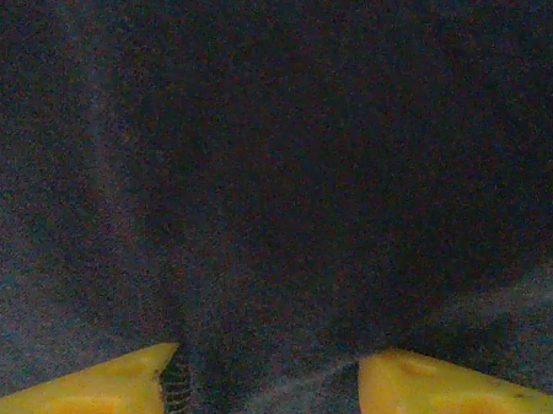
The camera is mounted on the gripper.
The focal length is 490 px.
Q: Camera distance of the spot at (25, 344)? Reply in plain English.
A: Maybe 10.9 cm.
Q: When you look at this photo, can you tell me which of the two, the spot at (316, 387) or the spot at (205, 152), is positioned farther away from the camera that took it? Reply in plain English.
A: The spot at (316, 387), it's more distant.
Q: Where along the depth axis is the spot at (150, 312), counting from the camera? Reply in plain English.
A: Maybe 9.9 cm.
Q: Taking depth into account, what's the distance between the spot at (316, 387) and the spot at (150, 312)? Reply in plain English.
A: I'd say 3.8 cm.
